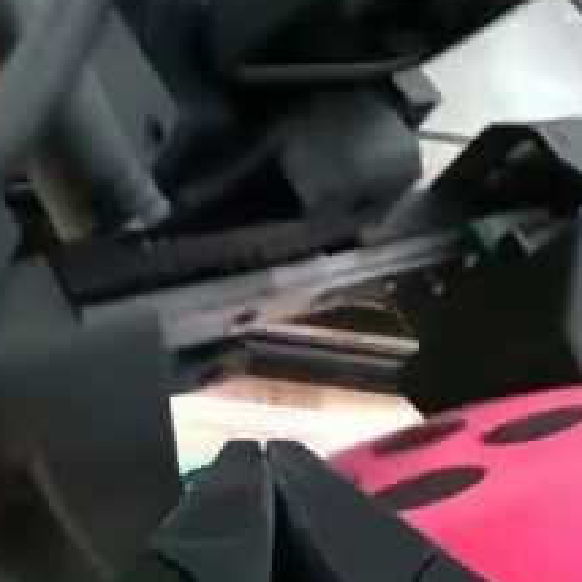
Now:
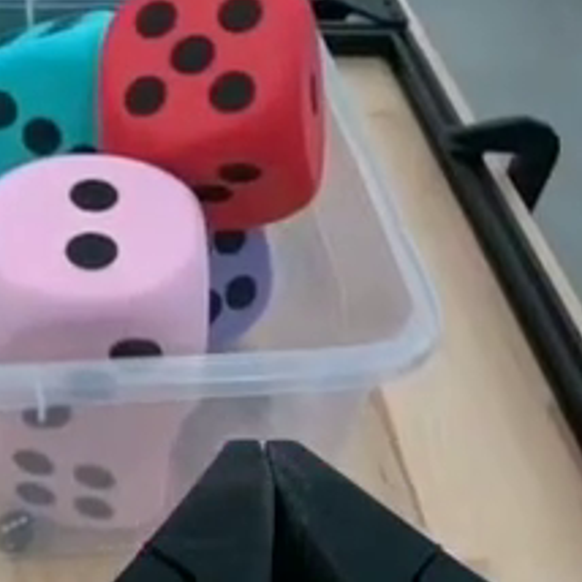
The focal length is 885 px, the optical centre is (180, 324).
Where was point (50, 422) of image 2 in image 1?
out of view
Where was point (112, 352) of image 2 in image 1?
out of view
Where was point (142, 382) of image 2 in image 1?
out of view
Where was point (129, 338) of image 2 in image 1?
out of view
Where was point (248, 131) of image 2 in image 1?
out of view
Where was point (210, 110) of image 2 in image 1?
out of view
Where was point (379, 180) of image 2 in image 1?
out of view
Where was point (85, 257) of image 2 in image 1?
out of view
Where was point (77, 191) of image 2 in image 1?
out of view
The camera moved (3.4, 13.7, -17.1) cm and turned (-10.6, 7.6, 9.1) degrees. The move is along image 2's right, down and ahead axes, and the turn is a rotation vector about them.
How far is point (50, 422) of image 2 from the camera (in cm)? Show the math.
Same point in image 1: out of view, so can't triangulate
Depth ~ 30.6 cm
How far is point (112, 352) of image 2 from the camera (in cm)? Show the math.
Same point in image 1: out of view, so can't triangulate
Depth ~ 28.4 cm
